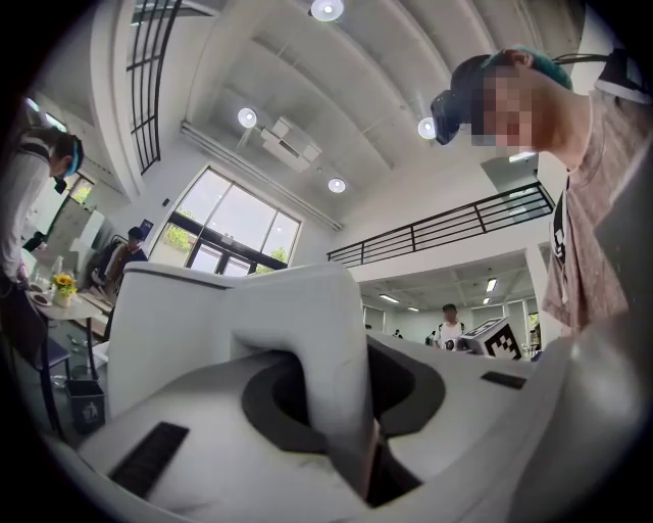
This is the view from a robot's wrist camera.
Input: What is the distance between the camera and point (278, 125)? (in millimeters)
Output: 2762 mm.
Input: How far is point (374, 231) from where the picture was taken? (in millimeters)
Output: 4146 mm.
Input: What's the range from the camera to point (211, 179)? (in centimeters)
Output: 308.3 cm.
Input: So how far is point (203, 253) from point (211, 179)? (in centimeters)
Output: 195.6 cm.
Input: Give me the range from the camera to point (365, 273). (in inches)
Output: 147.3 in.
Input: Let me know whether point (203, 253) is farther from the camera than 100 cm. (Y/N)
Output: Y.
